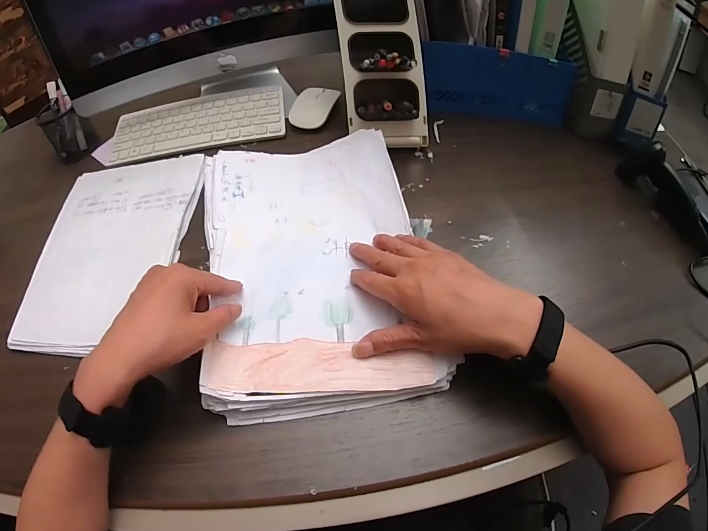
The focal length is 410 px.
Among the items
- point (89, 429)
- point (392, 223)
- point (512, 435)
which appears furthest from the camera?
point (392, 223)

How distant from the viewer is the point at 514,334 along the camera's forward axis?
0.932ft

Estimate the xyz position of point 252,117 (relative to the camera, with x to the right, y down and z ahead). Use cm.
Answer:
(-14.1, -22.0, 55.5)

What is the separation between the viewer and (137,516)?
26.3cm

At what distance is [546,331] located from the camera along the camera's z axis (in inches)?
11.06

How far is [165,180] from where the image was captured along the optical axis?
1.595ft

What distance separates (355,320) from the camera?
363 mm

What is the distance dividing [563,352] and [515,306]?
52mm

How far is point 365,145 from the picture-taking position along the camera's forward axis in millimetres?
463

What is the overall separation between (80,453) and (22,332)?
0.758 ft

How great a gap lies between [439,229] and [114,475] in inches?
16.44

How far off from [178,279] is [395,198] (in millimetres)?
240

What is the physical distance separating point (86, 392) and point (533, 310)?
329 millimetres

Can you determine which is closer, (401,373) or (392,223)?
(401,373)

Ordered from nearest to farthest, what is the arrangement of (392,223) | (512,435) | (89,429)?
(89,429)
(512,435)
(392,223)

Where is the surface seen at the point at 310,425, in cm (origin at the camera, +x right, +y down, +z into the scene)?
(-3.3, 13.4, 32.1)

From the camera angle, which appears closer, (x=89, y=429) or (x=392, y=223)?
(x=89, y=429)

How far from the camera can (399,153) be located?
1.746ft

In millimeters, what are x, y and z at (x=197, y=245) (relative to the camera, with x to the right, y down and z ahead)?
(-177, -24, 437)

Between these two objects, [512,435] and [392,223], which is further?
[392,223]

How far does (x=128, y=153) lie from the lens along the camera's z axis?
0.525 meters

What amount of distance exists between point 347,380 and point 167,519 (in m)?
0.198

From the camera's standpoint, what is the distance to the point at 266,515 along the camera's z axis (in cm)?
28.1
